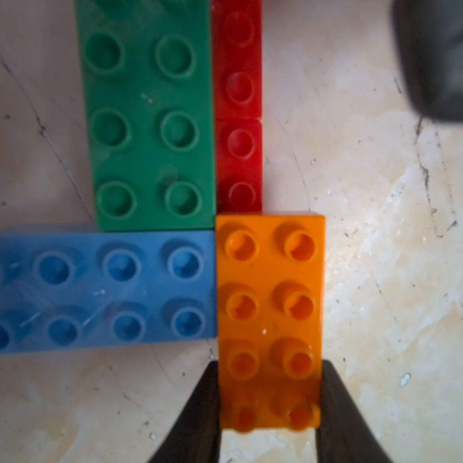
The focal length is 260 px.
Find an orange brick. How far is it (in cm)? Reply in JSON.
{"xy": [267, 248], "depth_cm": 7.2}
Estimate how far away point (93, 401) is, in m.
0.12
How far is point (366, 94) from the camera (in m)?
0.11
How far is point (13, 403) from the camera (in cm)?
10.9
